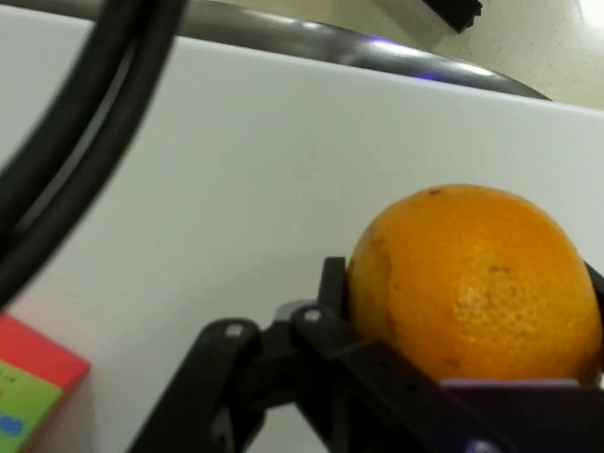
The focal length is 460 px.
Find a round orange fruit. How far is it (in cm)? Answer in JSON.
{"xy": [471, 294], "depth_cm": 11.8}
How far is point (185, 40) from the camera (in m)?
0.204
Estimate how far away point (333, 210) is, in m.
0.217
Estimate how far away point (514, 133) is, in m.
0.215
